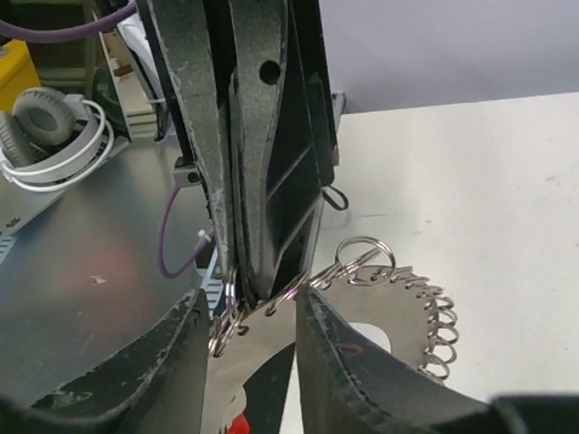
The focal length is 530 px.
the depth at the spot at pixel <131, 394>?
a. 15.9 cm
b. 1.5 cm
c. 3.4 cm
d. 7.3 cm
d
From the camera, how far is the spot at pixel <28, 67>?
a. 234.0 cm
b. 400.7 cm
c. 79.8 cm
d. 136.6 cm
a
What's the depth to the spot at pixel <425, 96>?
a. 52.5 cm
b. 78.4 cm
b
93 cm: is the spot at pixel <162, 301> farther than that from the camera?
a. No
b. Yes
a
